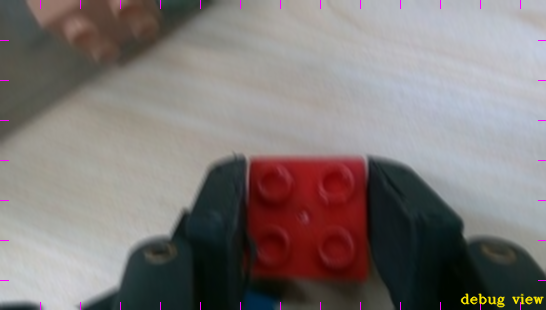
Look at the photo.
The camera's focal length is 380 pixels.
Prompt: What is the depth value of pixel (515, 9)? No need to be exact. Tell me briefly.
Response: Pixel (515, 9) appears at a camera distance of 0.13 m.

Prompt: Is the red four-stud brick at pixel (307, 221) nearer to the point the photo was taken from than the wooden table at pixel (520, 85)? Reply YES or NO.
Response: YES.

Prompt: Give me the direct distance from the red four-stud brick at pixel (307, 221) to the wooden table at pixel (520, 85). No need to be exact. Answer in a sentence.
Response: The vector from the red four-stud brick at pixel (307, 221) to the wooden table at pixel (520, 85) has a length of 0.09 m.

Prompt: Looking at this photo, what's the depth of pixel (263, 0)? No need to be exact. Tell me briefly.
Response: The distance between the lens and pixel (263, 0) is 0.14 m.

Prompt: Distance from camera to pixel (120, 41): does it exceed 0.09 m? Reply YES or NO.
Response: YES.

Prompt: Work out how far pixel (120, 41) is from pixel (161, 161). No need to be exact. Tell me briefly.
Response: From pixel (120, 41) to pixel (161, 161) it is 0.04 m.

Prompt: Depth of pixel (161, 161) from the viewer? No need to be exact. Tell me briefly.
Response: Looking through the camera, pixel (161, 161) is about 0.13 m away.

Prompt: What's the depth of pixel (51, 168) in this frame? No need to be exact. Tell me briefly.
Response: Measured from the camera, pixel (51, 168) is 0.14 m away.

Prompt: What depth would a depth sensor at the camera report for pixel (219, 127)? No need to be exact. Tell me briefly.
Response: Pixel (219, 127) lies at roughly 0.13 m from the camera.

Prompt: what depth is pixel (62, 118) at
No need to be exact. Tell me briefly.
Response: The camera is separated from pixel (62, 118) by 0.14 m.

